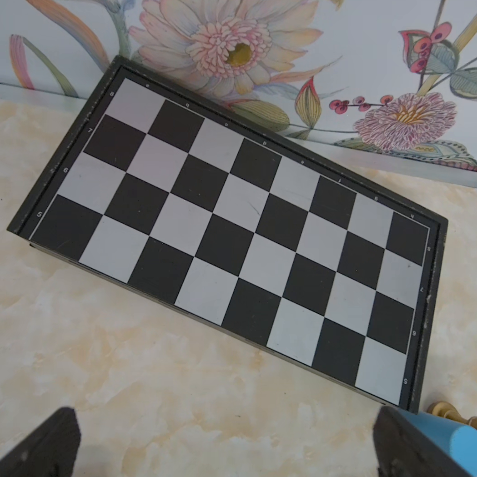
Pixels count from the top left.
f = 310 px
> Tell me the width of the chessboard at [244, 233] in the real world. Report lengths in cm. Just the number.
15.6
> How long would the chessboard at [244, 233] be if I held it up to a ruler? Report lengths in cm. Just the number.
31.3
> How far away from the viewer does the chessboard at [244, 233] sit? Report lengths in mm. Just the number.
236
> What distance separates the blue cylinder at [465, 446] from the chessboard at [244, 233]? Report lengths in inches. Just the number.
8.0
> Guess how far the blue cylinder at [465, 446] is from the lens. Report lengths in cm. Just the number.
20.6
